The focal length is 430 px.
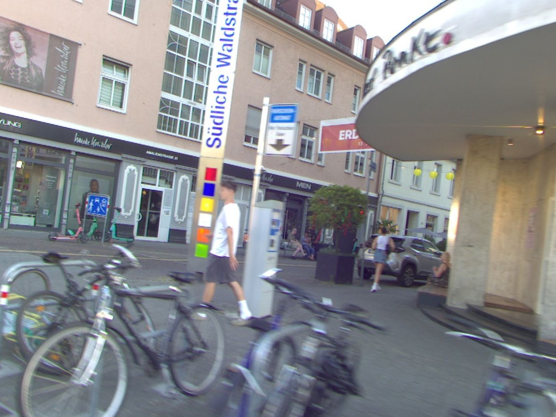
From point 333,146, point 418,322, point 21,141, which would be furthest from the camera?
point 333,146

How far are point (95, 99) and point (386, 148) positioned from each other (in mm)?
11052

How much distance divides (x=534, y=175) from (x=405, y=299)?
3.88 m

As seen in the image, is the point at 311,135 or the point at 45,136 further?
the point at 311,135

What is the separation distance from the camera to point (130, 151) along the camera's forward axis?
665 inches

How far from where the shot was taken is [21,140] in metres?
14.4

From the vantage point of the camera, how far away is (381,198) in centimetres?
2798

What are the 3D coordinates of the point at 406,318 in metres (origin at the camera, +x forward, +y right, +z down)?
(7.89, 2.32, 1.93)

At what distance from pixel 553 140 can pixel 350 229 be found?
531 centimetres

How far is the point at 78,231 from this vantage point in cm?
1307

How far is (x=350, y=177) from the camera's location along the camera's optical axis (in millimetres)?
26034

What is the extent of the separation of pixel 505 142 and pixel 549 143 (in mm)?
745

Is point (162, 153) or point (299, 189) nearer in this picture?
point (162, 153)

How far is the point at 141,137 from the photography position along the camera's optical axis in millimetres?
17285

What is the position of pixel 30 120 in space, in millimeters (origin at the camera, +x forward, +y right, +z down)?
(14558, -8601, -2925)

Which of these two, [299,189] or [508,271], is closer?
[508,271]

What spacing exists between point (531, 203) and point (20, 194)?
23.7 metres

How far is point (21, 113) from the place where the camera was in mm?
14323

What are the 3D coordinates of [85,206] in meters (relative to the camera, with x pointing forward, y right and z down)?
(16.23, -7.44, -0.07)

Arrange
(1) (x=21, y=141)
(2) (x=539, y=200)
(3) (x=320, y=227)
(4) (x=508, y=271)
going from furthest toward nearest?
(1) (x=21, y=141)
(3) (x=320, y=227)
(4) (x=508, y=271)
(2) (x=539, y=200)

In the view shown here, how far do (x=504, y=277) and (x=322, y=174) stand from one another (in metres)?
14.7

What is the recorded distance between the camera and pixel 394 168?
96.0 feet

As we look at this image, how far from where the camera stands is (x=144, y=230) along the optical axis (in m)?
19.1
